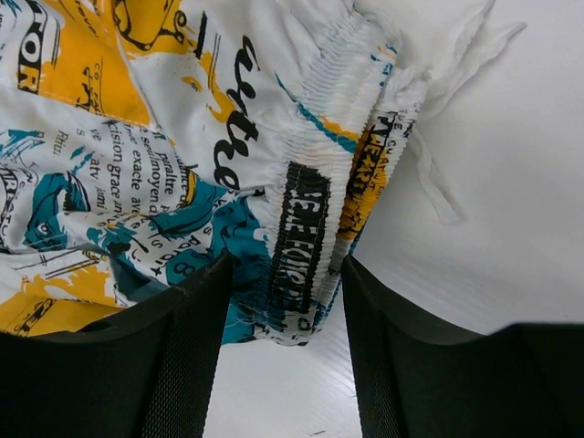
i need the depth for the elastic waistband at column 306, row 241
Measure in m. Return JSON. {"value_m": 0.138}
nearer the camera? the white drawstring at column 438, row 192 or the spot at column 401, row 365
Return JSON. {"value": "spot at column 401, row 365"}
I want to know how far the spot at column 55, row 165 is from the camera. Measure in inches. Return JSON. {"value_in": 6.9}
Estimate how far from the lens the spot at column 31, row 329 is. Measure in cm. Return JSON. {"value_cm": 18.6}
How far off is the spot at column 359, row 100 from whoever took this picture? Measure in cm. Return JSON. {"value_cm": 12.9}
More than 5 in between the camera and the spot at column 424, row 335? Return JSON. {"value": false}
